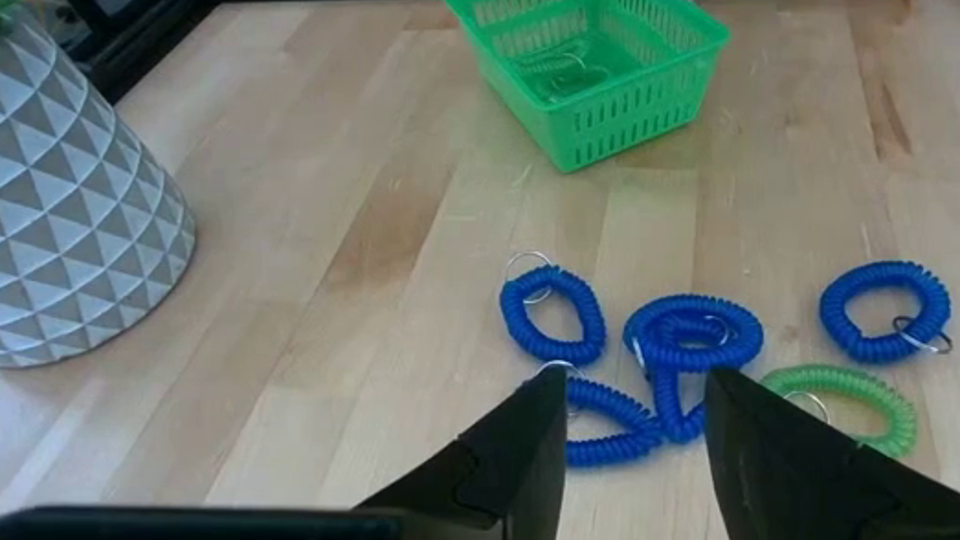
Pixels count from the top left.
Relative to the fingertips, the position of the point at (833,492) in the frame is lower.
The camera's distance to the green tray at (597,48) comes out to 0.407 m.
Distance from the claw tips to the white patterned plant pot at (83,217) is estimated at 0.279 m.
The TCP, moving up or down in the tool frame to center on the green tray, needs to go 0.075 m up.
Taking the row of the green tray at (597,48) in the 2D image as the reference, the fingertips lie below it.
